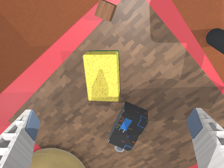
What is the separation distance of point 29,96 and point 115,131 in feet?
0.788

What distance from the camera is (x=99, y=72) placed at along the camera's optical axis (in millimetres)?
351

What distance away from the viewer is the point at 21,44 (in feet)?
3.657

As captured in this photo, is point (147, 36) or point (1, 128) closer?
point (147, 36)

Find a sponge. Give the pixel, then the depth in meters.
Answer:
(102, 75), 0.353 meters

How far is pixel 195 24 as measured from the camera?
0.904 meters

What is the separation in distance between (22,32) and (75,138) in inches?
34.52

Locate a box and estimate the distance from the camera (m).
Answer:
(128, 126), 0.379 m

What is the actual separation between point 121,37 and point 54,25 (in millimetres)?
805

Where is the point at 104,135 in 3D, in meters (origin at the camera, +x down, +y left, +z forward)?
(0.137, 0.019, 0.465)

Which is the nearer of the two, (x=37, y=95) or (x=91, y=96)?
(x=91, y=96)

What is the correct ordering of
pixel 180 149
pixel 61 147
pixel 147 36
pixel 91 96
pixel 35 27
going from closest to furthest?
pixel 147 36
pixel 91 96
pixel 180 149
pixel 61 147
pixel 35 27

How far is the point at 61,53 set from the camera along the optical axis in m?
0.387

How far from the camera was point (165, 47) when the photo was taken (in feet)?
1.131

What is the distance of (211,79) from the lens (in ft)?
1.168

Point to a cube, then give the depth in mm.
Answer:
[105,10], 308 mm

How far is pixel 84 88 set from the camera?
0.414 metres

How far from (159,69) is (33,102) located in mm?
327

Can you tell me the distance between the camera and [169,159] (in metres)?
0.461

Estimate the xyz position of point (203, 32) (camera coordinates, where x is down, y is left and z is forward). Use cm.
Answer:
(-26.6, -47.3, 91.3)
